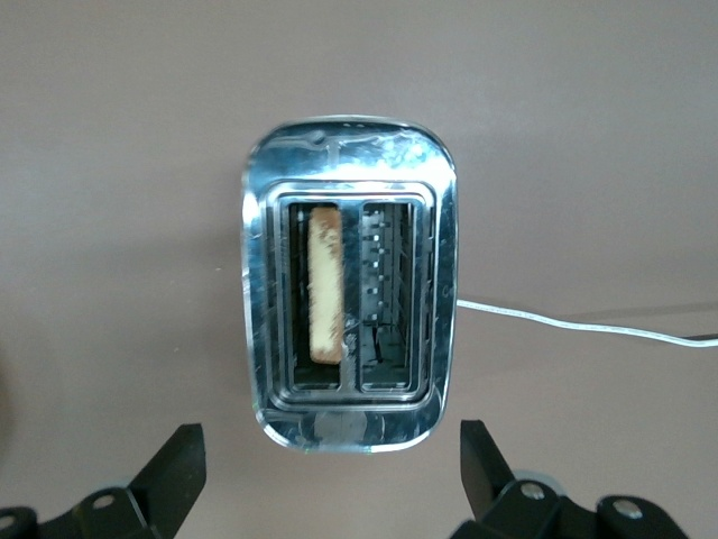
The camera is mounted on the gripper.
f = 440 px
the spot at x=305, y=229 z distance from camera (centimeters): 31.7
the spot at x=522, y=426 z distance from camera (centimeters): 53.1
the spot at x=254, y=283 z distance from camera (centimeters): 30.8
the spot at x=518, y=221 z distance from camera (centimeters): 48.1
the spot at x=604, y=506 z distance from camera (centimeters): 9.6
the spot at x=408, y=437 z distance from camera (centimeters): 33.3
the spot at x=62, y=496 distance from the spot at x=522, y=426 (centimeters): 57.5
Euclidean distance the spot at x=604, y=506 to the spot at x=408, y=437 (centimeters): 24.9
